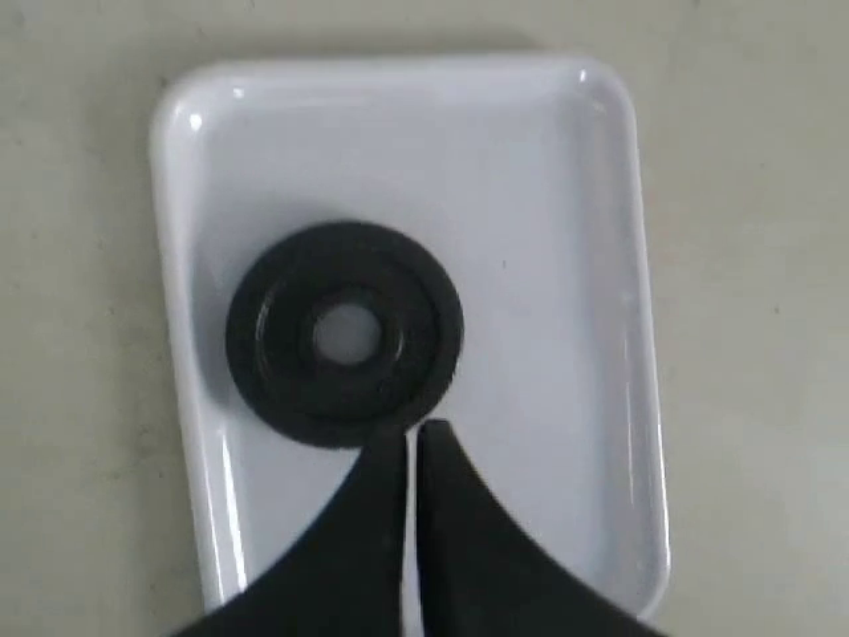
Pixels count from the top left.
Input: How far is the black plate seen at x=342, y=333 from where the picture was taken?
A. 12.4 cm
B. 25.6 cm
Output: B
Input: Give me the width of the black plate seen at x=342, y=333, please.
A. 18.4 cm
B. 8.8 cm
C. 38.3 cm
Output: B
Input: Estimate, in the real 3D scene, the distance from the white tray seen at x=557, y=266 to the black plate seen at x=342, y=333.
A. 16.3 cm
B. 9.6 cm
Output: B
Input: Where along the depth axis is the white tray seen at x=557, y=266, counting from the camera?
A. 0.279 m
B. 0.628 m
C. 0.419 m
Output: A
